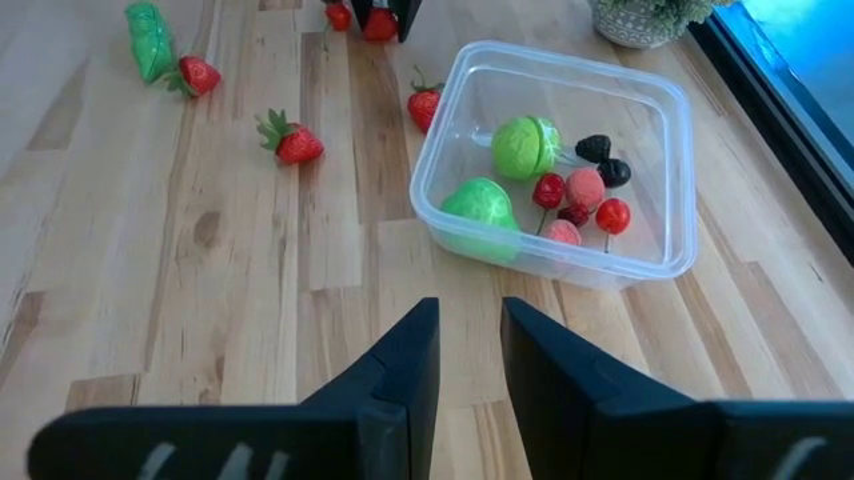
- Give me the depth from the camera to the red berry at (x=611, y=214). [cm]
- Its depth is about 31.0 centimeters.
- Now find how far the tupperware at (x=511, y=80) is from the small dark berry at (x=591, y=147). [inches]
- Straight line: 3.3 inches.
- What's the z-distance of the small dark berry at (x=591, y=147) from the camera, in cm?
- The small dark berry at (x=591, y=147) sits about 33.8 centimeters away.
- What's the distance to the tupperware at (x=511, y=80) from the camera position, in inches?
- It's roughly 14.0 inches from the lens.
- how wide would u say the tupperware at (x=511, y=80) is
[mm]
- Looks like 175 millimeters.
